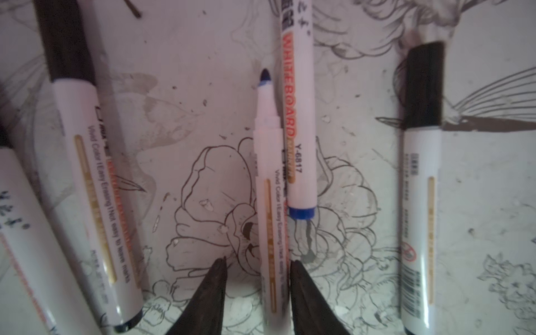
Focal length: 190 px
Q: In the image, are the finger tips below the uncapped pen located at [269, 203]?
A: yes
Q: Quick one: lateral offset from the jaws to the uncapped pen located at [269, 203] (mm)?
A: right: 6
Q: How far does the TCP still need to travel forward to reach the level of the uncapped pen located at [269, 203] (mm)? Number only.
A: 6
